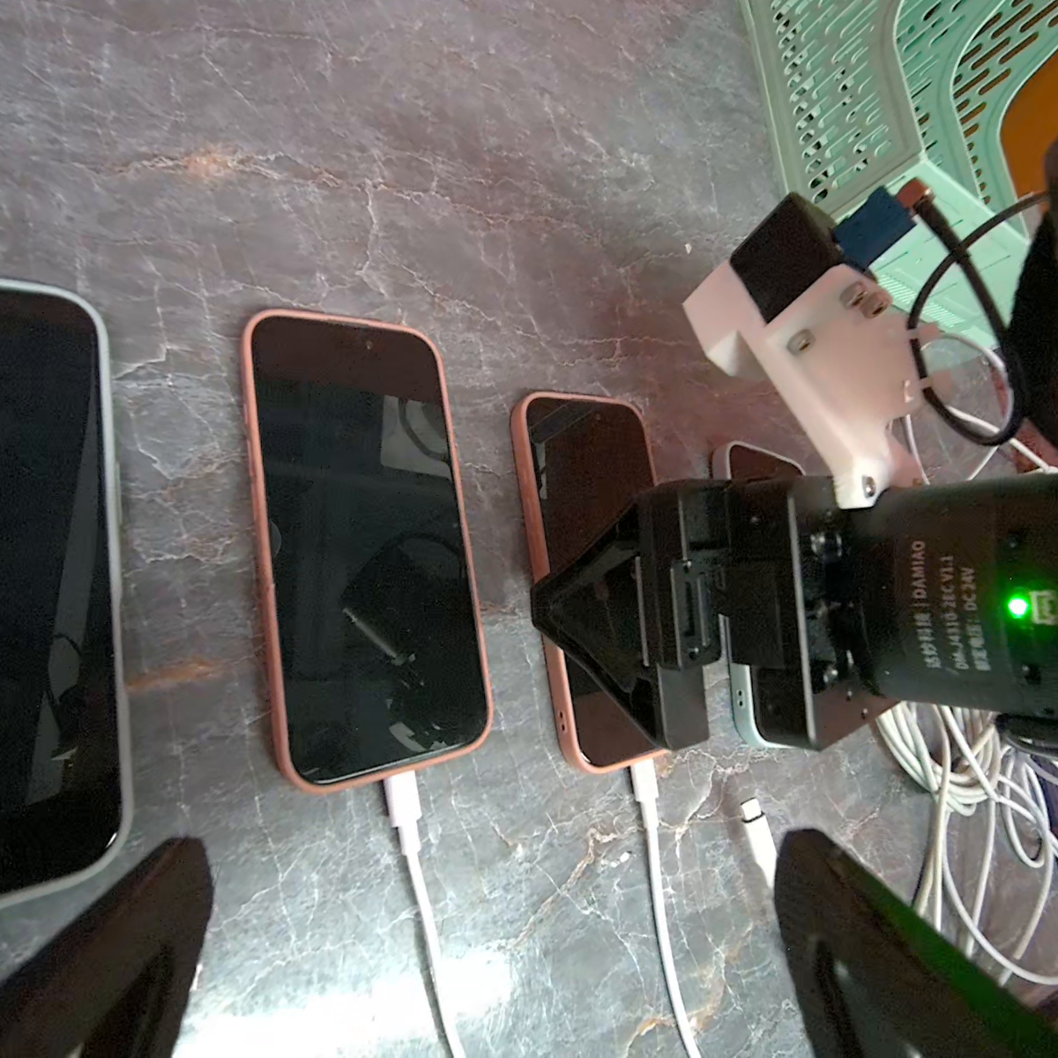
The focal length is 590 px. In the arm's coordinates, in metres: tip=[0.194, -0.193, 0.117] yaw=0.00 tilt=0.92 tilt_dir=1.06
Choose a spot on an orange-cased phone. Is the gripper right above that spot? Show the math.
Orange-cased phone: at (272, 314)
Where the gripper would land: (313, 796)
Error right in the image ≈ -0.027 m
Error up in the image ≈ 0.146 m
Image right, in the arm's axes = (cos(yaw), sin(yaw)) = (cos(0.00), sin(0.00)) = (1.000, 0.000)
Image up, in the arm's axes = (-sin(yaw), cos(yaw)) = (0.000, 1.000)
Move = error right · image right + error up · image up = -0.027 · (1.000, 0.000) + 0.146 · (0.000, 1.000) = (-0.027, 0.146) m
New position = tip + move = (0.194, -0.193) + (-0.027, 0.146) = (0.167, -0.047) m
Distance to move = √((-0.027)² + 0.146²) = 0.148 m
Lined up (within 0.02 m)? 0.148 ≥ 0.02, so no
